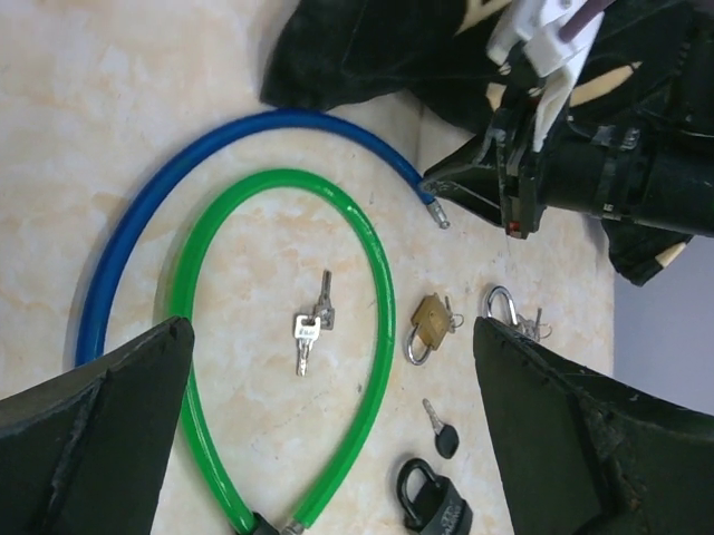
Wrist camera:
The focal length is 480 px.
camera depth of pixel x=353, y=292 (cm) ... 35.8
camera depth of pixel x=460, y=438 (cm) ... 45.0
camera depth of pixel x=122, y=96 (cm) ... 24.1
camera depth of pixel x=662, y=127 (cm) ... 28.5
